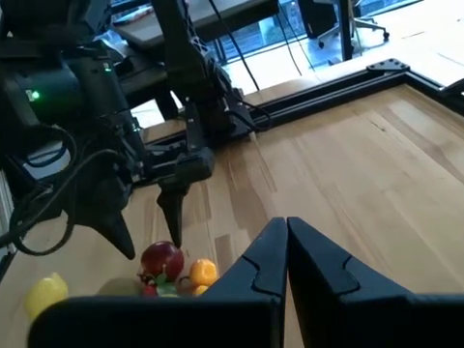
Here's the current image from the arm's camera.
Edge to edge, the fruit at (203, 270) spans 0.029 m.
